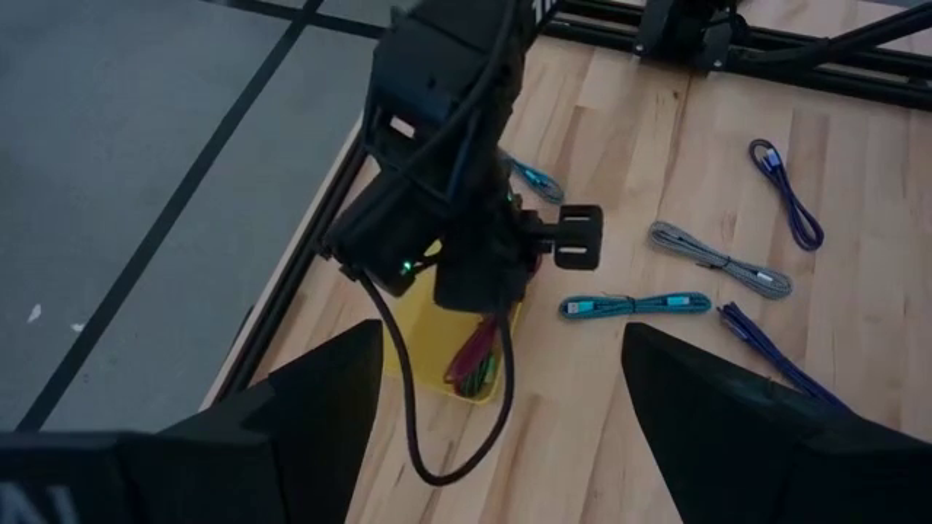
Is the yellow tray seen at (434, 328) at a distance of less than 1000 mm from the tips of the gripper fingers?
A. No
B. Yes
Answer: B
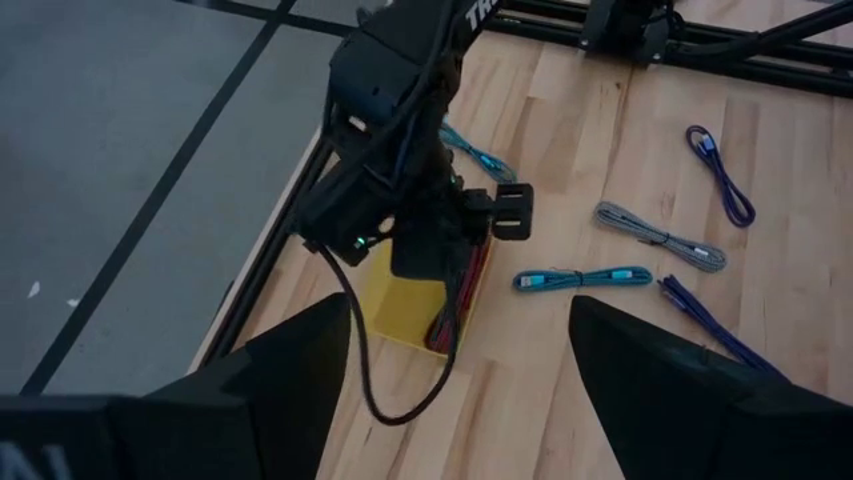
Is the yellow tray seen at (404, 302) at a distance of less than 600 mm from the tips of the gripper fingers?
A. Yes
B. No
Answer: A
